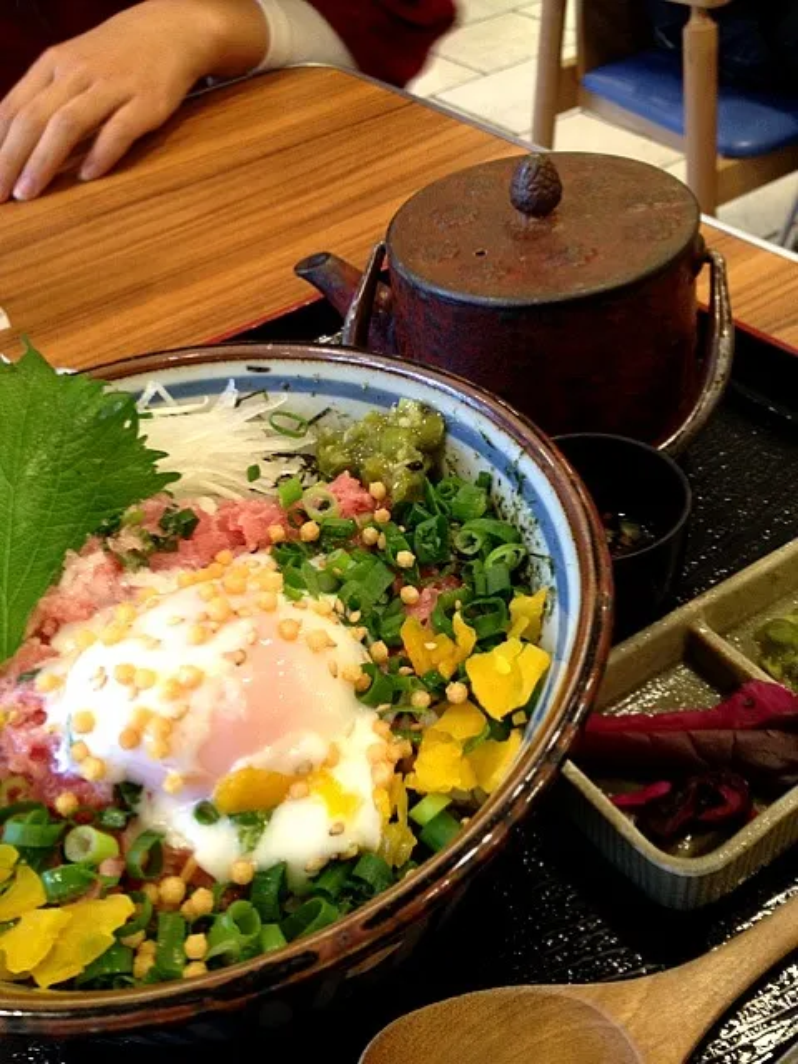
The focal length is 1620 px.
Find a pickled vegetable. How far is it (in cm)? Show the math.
Position in the image: (386, 449)
Edge pixels: (318, 459), (443, 439)
Span in pixels = √((443 - 318)² + (459 - 439)²) = 127 px
True span ≈ 4.0 cm
Distance = focal length × true span / span in pixels = 1620 × 4.0 / 127 = 51.0 cm
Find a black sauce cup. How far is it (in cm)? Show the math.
Position in the image: (642, 506)
Edge pixels: (615, 436), (659, 614)
Span in pixels = √((659 - 615)² + (614 - 436)²) = 183 px
True span ≈ 6.0 cm
Distance = focal length × true span / span in pixels = 1620 × 6.0 / 183 = 53.1 cm
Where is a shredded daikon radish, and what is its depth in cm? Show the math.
Position in the image: (221, 441)
Edge pixels: (142, 423), (303, 461)
Span in pixels = √((303 - 142)² + (461 - 423)²) = 165 px
True span ≈ 5.4 cm
Distance = focal length × true span / span in pixels = 1620 × 5.4 / 165 = 53.0 cm
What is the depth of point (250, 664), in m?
0.447
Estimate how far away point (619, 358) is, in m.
0.532
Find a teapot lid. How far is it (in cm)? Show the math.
Position in the image: (541, 228)
Edge pixels: (388, 245), (697, 211)
Span in pixels = √((697 - 388)² + (245 - 211)²) = 311 px
True span ≈ 10.4 cm
Distance = focal length × true span / span in pixels = 1620 × 10.4 / 311 = 54.2 cm
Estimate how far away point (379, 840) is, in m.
0.427
